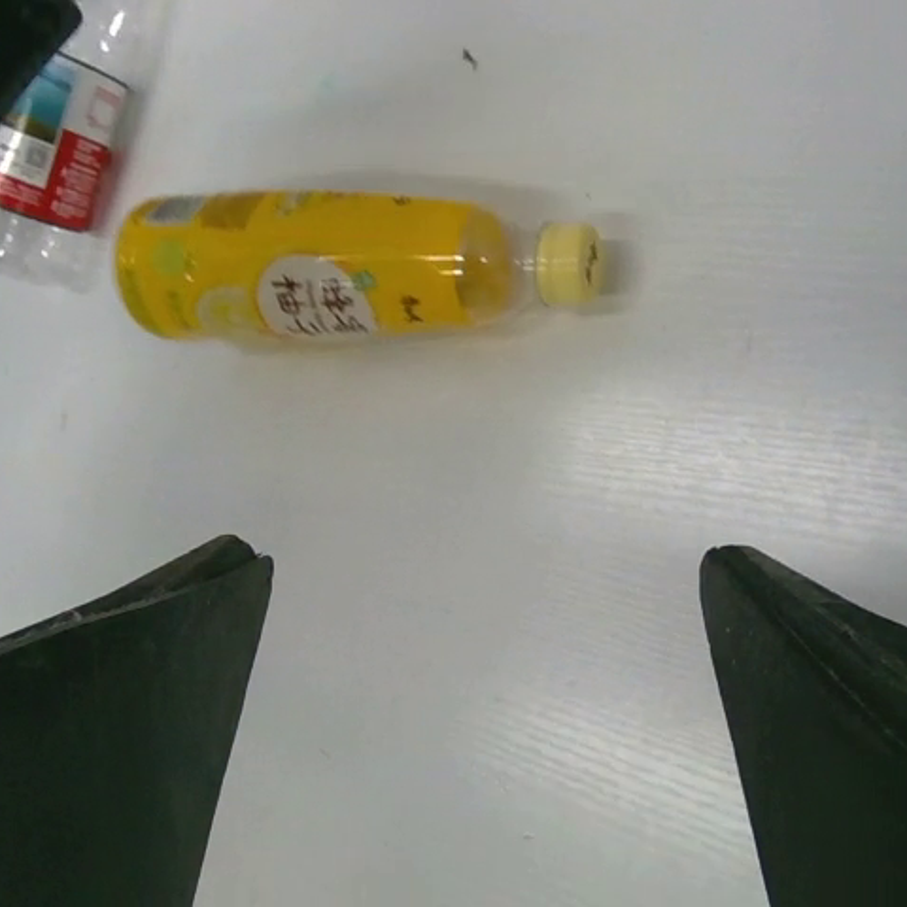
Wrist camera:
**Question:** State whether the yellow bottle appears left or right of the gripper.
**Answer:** Left.

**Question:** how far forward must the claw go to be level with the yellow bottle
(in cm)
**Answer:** 18.0 centimeters.

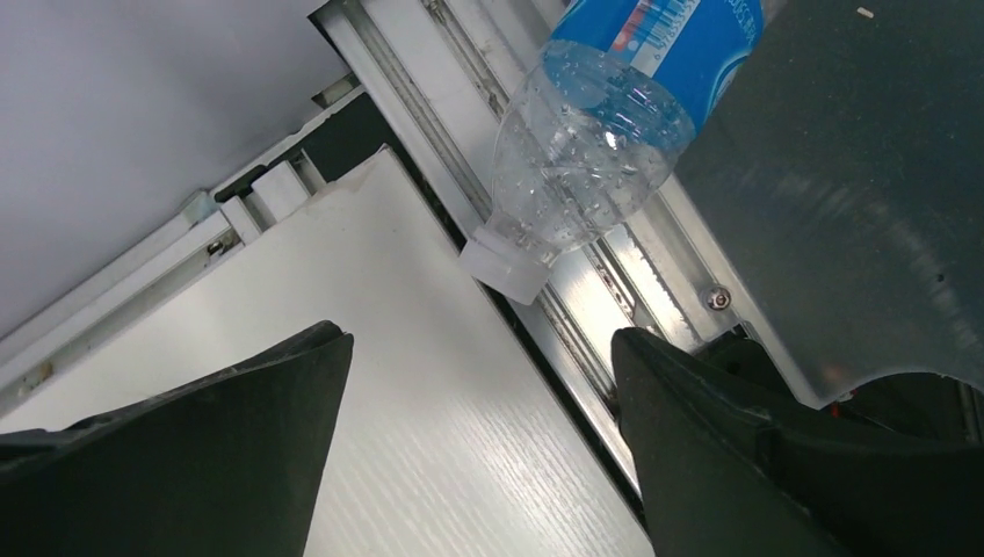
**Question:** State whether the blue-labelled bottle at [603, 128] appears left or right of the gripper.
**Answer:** Right.

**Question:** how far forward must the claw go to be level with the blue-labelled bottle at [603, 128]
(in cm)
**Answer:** 5.1 centimeters.

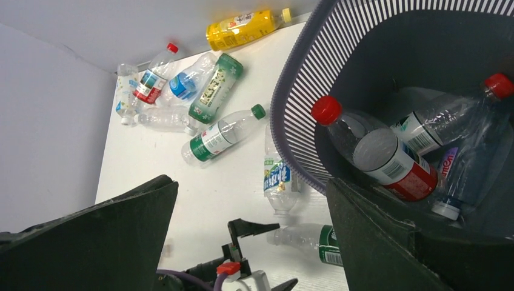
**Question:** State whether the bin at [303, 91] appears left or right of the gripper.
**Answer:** Right.

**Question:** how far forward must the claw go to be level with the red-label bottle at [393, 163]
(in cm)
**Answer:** 9.9 centimeters.

